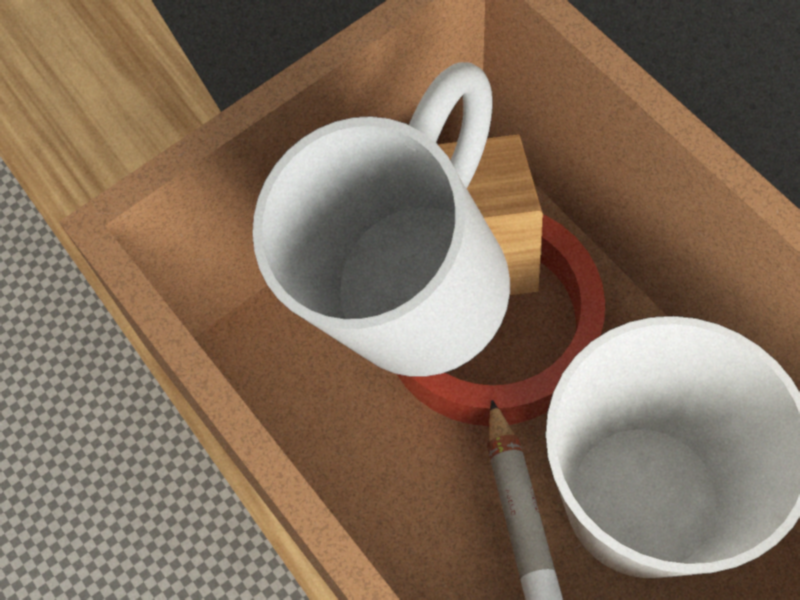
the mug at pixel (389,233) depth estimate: 426 mm
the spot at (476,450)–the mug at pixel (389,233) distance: 109 mm
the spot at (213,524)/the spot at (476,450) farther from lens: the spot at (213,524)
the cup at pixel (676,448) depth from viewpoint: 468 mm
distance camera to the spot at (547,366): 490 mm
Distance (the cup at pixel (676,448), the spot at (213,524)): 844 mm
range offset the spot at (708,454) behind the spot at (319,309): 75 mm
